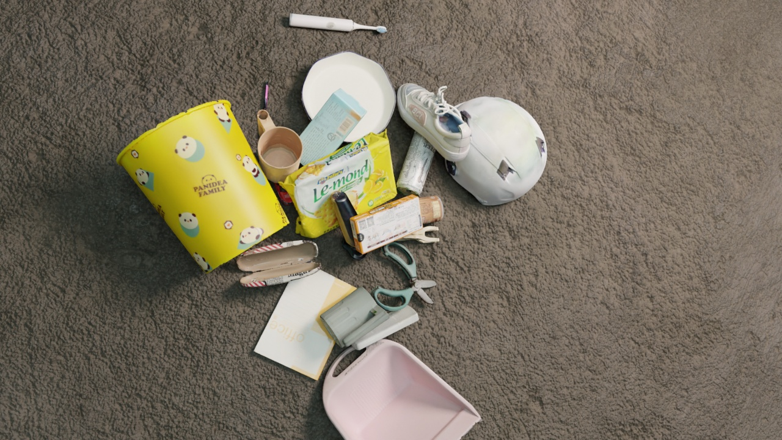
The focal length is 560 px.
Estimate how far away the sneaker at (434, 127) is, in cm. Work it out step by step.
Edge pixels: (412, 83), (457, 161)
True size parallel to the image plane ~ 19.3 cm
Size in pixels = sqrt((457 - 412)**2 + (161 - 83)**2) = 90 px
Distance from the camera = focal length * true size / size in pixels = 560 * 19.3 / 90 = 120.1 cm
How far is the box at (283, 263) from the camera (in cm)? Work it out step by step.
Edge pixels: (238, 268), (317, 254)
True size parallel to the image plane ~ 16.0 cm
Size in pixels = sqrt((317 - 238)**2 + (268 - 254)**2) = 80 px
Distance from the camera = focal length * true size / size in pixels = 560 * 16.0 / 80 = 112.0 cm
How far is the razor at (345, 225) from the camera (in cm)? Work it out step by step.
Edge pixels: (341, 191), (356, 260)
True size parallel to the image plane ~ 14.4 cm
Size in pixels = sqrt((356 - 341)**2 + (260 - 191)**2) = 71 px
Distance from the camera = focal length * true size / size in pixels = 560 * 14.4 / 71 = 113.6 cm
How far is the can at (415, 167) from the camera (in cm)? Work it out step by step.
Edge pixels: (423, 137), (405, 193)
True size parallel to the image plane ~ 13.1 cm
Size in pixels = sqrt((423 - 405)**2 + (193 - 137)**2) = 59 px
Distance from the camera = focal length * true size / size in pixels = 560 * 13.1 / 59 = 124.3 cm
